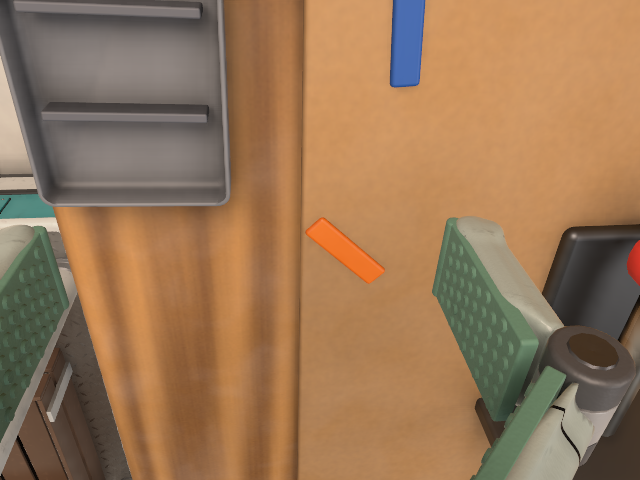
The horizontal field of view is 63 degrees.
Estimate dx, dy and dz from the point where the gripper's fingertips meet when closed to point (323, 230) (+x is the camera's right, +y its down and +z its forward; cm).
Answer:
(1.8, -0.9, 12.4)

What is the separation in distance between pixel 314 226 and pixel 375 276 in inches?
1.84

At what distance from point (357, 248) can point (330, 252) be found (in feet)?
0.046

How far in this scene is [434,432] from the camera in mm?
367

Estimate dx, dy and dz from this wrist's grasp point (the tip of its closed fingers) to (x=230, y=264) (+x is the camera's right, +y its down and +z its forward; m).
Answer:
(-0.030, 0.008, 0.139)

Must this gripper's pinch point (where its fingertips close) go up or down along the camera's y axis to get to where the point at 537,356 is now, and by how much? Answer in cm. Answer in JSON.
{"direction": "down", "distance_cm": 1.9}

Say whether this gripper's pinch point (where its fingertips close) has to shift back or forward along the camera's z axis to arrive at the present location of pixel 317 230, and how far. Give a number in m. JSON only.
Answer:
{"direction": "forward", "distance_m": 0.124}

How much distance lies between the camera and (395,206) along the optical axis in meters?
0.258

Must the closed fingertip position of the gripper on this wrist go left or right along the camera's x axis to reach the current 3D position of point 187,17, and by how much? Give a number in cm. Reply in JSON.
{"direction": "left", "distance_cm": 3.2}

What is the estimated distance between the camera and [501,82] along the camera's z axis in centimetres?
22.9

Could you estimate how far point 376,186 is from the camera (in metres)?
0.251

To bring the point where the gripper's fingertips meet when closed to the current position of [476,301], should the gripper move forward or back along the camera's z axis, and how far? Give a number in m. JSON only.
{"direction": "back", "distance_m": 0.018}

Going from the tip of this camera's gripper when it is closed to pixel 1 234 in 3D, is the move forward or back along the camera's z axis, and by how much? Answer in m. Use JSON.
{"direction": "back", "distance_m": 0.018}

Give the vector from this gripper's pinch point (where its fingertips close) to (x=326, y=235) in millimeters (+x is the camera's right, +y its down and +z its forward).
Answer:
(20, -7, 126)

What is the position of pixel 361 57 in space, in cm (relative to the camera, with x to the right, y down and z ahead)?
(1.7, -7.5, 21.6)

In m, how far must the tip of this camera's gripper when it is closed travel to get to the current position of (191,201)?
0.107

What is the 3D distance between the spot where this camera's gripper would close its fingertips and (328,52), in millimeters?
114

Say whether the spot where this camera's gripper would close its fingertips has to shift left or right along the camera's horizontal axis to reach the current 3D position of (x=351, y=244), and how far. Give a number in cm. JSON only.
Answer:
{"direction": "right", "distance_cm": 3.3}

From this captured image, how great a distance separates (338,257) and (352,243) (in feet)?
0.034

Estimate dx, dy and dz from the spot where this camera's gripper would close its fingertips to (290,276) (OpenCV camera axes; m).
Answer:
(0.001, 0.015, 0.148)
